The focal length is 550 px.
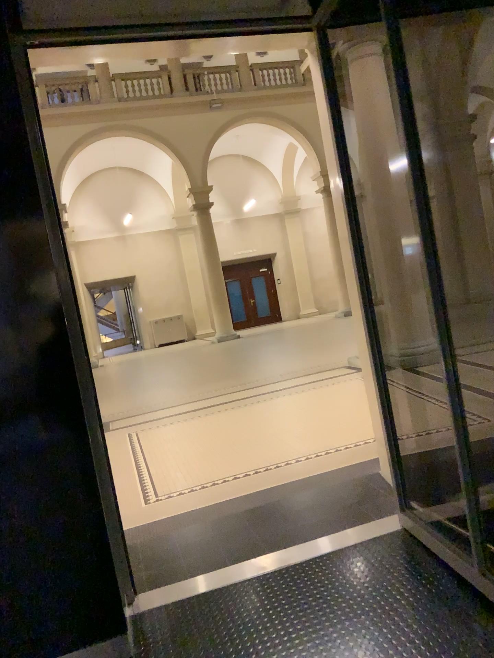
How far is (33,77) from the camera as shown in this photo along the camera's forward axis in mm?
2748

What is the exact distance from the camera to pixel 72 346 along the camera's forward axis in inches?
81.3

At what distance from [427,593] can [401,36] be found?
212 cm

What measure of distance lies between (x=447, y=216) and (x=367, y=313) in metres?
0.80

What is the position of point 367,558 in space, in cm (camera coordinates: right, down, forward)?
(55, 107, 248)

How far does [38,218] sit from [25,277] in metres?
0.23

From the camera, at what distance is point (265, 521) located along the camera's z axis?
304cm

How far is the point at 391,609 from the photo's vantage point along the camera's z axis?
211 centimetres

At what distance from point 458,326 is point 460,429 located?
385 millimetres

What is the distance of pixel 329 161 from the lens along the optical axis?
269 cm

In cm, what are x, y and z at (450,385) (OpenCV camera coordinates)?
(75, 23, 201)

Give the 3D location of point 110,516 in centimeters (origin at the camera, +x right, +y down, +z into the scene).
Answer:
(-53, 76, 214)

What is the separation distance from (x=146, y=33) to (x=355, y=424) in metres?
3.32

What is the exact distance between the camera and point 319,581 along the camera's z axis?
237cm

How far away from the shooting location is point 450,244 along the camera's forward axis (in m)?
2.06

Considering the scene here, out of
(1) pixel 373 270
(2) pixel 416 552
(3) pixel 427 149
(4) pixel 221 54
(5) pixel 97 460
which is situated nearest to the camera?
(3) pixel 427 149

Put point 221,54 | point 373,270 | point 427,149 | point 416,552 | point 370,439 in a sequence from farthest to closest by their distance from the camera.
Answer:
point 370,439
point 221,54
point 373,270
point 416,552
point 427,149

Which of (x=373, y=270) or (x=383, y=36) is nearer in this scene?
(x=383, y=36)

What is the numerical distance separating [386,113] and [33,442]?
77.1 inches

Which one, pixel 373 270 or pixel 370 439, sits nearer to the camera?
pixel 373 270

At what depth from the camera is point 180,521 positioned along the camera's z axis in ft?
10.5

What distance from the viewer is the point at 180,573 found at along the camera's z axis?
2.59 meters
